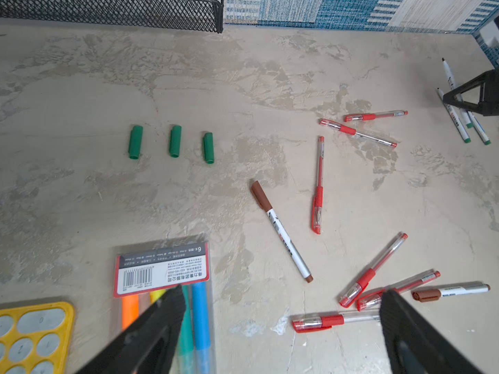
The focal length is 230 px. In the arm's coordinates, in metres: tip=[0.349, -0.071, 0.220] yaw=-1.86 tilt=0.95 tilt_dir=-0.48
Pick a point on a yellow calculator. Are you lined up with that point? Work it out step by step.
Yellow calculator: at (15, 340)
Where the gripper would land if lowered straight down: (241, 296)
Offset right in the picture ≈ -0.197 m
Offset up in the picture ≈ -0.032 m
Picture right, in the arm's axes = (cos(yaw), sin(yaw)) = (cos(-1.86), sin(-1.86)) = (-0.285, -0.958)
Picture up, in the arm's axes = (-sin(yaw), cos(yaw)) = (0.958, -0.285)
Move = offset right × picture right + offset up × picture up = -0.197 × (-0.285, -0.958) + (-0.032) × (0.958, -0.285) = (0.025, 0.198) m
Target = tip + move = (0.349, -0.071) + (0.025, 0.198) = (0.374, 0.127) m
Length of the move = √(0.025² + 0.198²) = 0.200 m
Lined up (within 0.02 m)? 0.200 ≥ 0.02, so no
